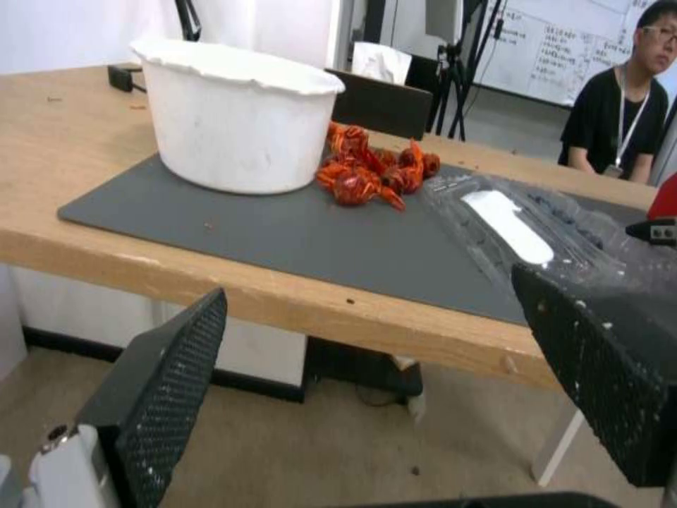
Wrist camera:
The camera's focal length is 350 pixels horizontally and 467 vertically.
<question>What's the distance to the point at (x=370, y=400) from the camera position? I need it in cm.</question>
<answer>128.3</answer>
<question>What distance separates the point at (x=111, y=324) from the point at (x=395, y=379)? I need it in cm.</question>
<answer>104.0</answer>
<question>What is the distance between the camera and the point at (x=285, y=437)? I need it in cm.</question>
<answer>111.2</answer>
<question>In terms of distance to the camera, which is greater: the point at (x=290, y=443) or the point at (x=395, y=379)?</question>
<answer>point at (x=395, y=379)</answer>
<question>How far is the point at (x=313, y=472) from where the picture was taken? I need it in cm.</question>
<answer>104.4</answer>
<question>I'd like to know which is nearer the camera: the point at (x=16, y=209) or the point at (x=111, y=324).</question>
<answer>point at (x=16, y=209)</answer>
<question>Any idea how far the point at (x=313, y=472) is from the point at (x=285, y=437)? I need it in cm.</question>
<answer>12.9</answer>
